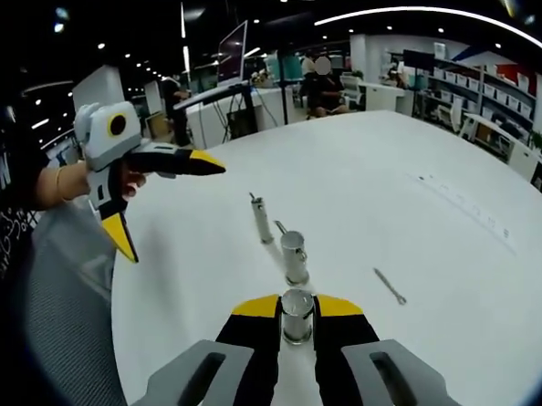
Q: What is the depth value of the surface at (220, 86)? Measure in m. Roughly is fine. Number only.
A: 0.76
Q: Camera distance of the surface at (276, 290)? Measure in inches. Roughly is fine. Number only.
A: 7
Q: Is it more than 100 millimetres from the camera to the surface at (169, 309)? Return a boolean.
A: true
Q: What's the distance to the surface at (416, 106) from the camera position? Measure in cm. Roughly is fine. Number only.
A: 282
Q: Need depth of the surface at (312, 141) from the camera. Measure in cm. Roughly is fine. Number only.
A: 49
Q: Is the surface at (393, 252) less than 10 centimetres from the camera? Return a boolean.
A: false
